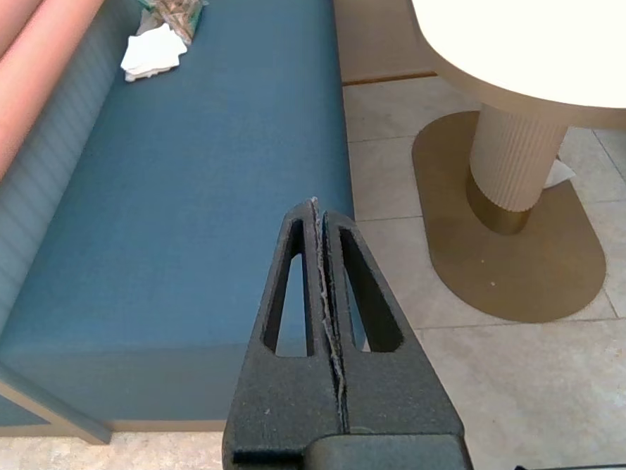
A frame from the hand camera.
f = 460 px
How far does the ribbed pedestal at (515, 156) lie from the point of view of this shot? 1.002 m.
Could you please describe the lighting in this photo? The scene is brightly lit, with the tabletop looking washed out to white.
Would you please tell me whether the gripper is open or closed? The gripper is closed, with its two fingers pressed together.
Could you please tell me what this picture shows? A black gripper is held above a blue upholstered bench with a crumpled white item and a clear bag at its far end, beside a white-topped table on a tiled floor.
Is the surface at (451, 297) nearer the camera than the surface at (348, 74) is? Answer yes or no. Yes.
